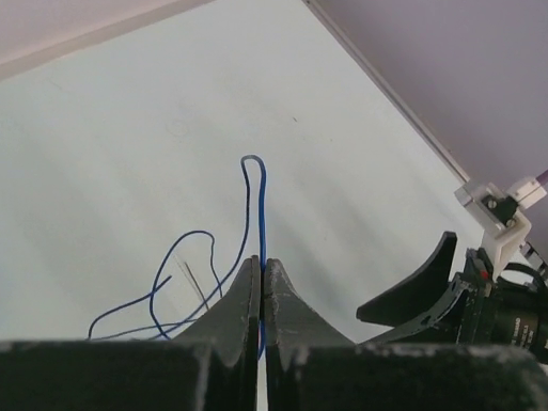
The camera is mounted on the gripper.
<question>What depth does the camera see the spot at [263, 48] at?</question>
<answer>Somewhere near 66.1 centimetres.</answer>
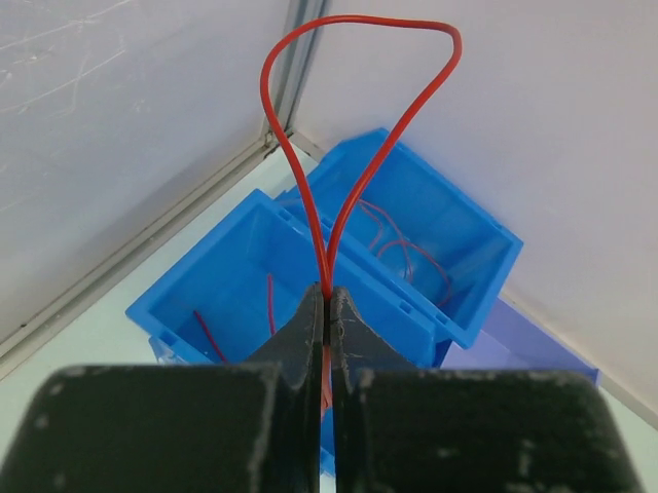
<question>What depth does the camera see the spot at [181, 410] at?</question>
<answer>Somewhere near 3.2 centimetres.</answer>
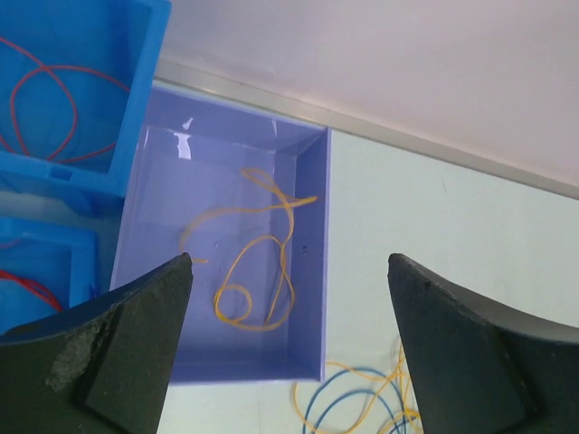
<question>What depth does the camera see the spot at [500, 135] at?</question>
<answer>Somewhere near 46.6 centimetres.</answer>
